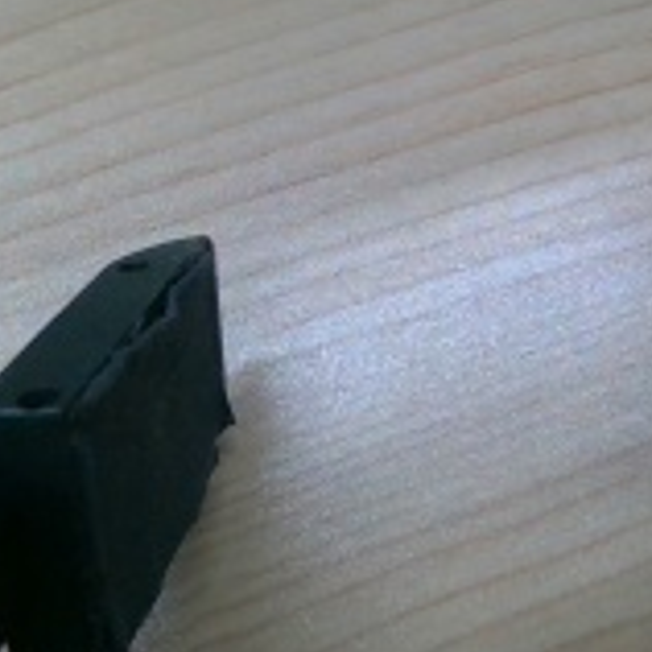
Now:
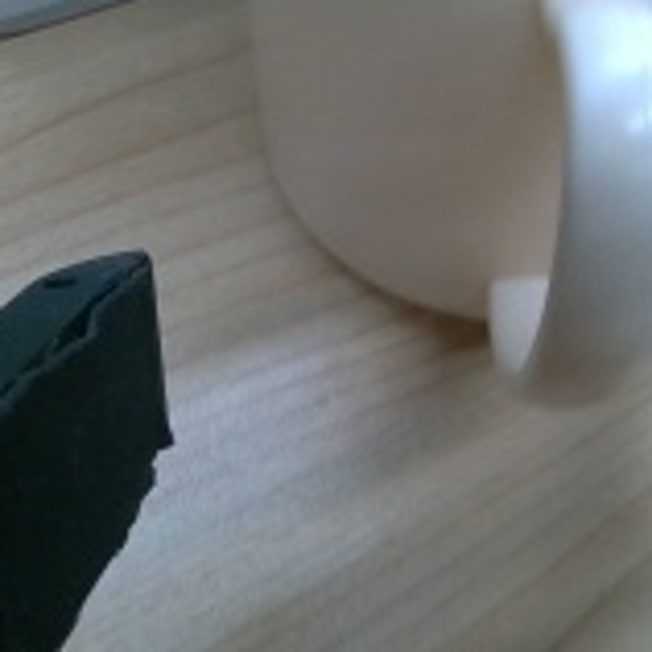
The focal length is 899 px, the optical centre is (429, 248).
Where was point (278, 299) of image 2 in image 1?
out of view
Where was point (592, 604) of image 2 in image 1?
out of view
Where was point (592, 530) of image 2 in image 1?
out of view
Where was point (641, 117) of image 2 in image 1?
out of view
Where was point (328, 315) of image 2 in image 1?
out of view
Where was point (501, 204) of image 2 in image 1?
out of view
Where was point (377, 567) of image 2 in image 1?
out of view
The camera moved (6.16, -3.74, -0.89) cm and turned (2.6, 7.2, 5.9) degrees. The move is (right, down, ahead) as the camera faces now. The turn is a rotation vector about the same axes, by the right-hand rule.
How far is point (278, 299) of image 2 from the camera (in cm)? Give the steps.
Same point in image 1: out of view, so can't triangulate
Estimated depth ≈ 15.0 cm
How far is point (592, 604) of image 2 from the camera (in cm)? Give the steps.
Same point in image 1: out of view, so can't triangulate
Estimated depth ≈ 12.7 cm
